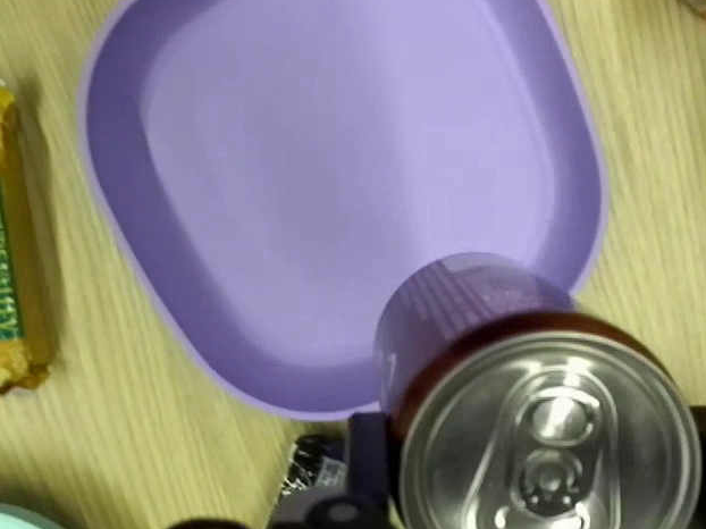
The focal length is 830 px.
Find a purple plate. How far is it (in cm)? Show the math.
Position in the image: (339, 131)
Endpoints: (136, 265), (554, 27)
Span in pixels = √((554 - 136)² + (265 - 27)²) = 481 px
Actual span ≈ 18.3 cm
Depth = focal length · actual span / span in pixels = 830 · 18.3 / 481 = 31.6 cm
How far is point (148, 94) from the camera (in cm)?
33.2
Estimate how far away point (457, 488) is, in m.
0.149
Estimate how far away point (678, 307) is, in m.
0.364
